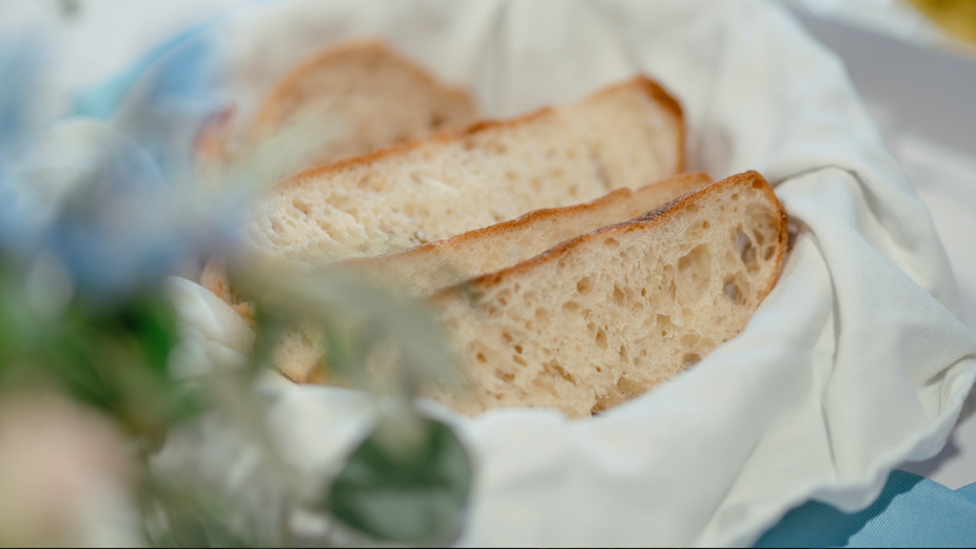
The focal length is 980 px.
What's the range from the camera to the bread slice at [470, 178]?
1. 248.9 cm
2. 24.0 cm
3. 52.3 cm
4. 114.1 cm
2
